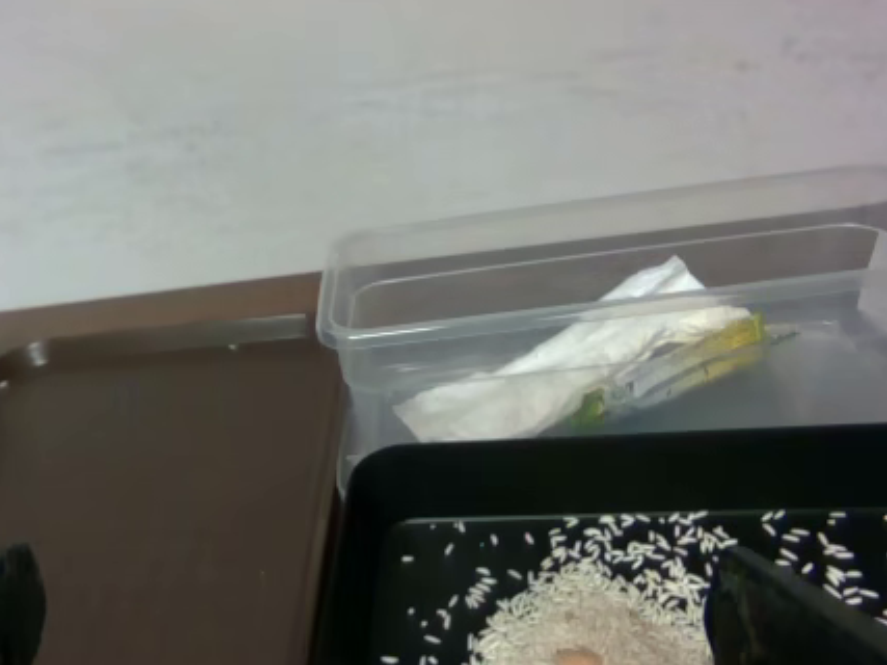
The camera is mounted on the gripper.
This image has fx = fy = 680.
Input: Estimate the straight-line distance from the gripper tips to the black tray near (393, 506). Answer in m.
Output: 0.240 m
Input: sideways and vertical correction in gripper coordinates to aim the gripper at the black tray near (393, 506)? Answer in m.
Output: right by 0.012 m, down by 0.132 m
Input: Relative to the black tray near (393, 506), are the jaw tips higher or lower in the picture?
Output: lower
